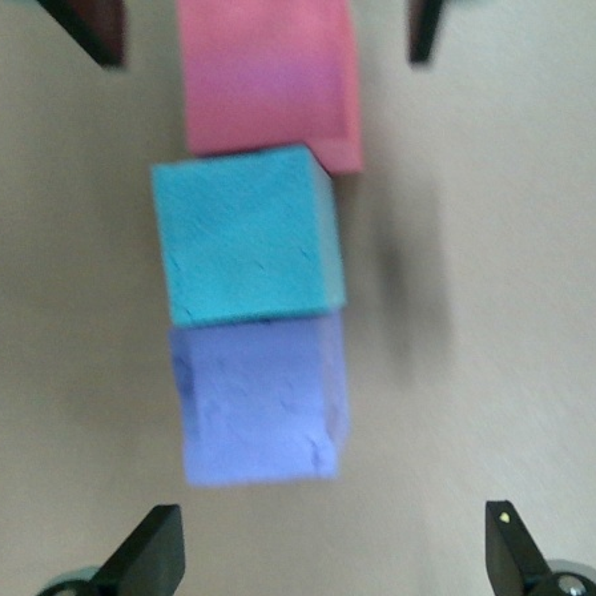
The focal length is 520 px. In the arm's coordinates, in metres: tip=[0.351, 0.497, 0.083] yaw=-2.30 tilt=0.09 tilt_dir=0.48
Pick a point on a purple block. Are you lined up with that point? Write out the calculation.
Purple block: at (261, 385)
Where the gripper would land: (360, 428)
Error right in the image ≈ -0.031 m
Error up in the image ≈ 0.034 m
Image right, in the arm's axes = (cos(yaw), sin(yaw)) = (cos(-2.30), sin(-2.30)) = (-0.666, -0.746)
Image up, in the arm's axes = (-sin(yaw), cos(yaw)) = (0.746, -0.666)
Move = error right · image right + error up · image up = -0.031 · (-0.666, -0.746) + 0.034 · (0.746, -0.666) = (0.046, 0.000) m
Goal = tip + move = (0.351, 0.497) + (0.046, 0.000) = (0.397, 0.497) m
Length of the move = √(0.046² + 0.000²) = 0.046 m
Lined up (within 0.02 m)? 0.046 ≥ 0.02, so no
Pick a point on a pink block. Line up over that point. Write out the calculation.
Pink block: at (269, 65)
Where the gripper would land: (360, 428)
Error right in the image ≈ -0.025 m
Error up in the image ≈ 0.149 m
Image right, in the arm's axes = (cos(yaw), sin(yaw)) = (cos(-2.30), sin(-2.30)) = (-0.666, -0.746)
Image up, in the arm's axes = (-sin(yaw), cos(yaw)) = (0.746, -0.666)
Move = error right · image right + error up · image up = -0.025 · (-0.666, -0.746) + 0.149 · (0.746, -0.666) = (0.128, -0.081) m
Goal = tip + move = (0.351, 0.497) + (0.128, -0.081) = (0.479, 0.416) m
Length of the move = √(0.128² + (-0.081)²) = 0.151 m
Lined up before moving (within 0.02 m)? 0.151 ≥ 0.02, so no
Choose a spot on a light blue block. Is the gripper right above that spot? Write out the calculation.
Light blue block: at (249, 236)
Where the gripper would land: (360, 428)
Error right in the image ≈ -0.033 m
Error up in the image ≈ 0.089 m
Image right, in the arm's axes = (cos(yaw), sin(yaw)) = (cos(-2.30), sin(-2.30)) = (-0.666, -0.746)
Image up, in the arm's axes = (-sin(yaw), cos(yaw)) = (0.746, -0.666)
Move = error right · image right + error up · image up = -0.033 · (-0.666, -0.746) + 0.089 · (0.746, -0.666) = (0.088, -0.035) m
Goal = tip + move = (0.351, 0.497) + (0.088, -0.035) = (0.439, 0.462) m
Length of the move = √(0.088² + (-0.035)²) = 0.095 m
Lined up (within 0.02 m)? 0.095 ≥ 0.02, so no
